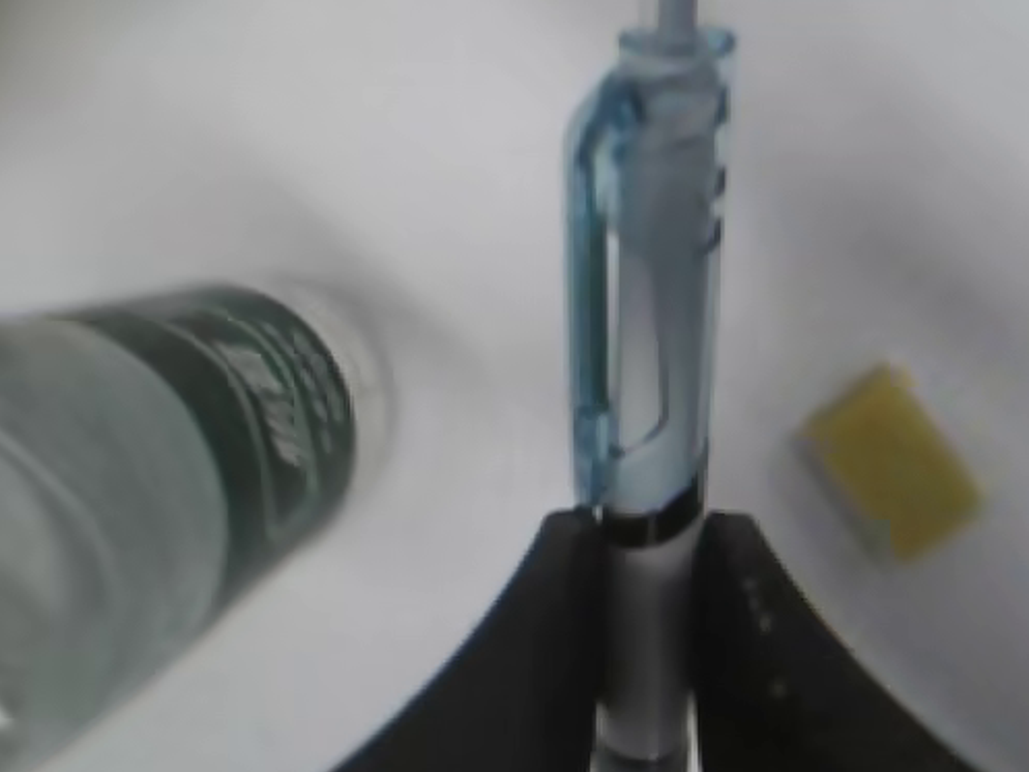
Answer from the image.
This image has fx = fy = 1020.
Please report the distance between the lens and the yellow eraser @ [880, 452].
Roughly 21.3 centimeters.
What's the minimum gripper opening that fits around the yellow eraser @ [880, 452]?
Roughly 2.5 centimeters.
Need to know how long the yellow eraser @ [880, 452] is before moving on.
Roughly 3.9 centimeters.
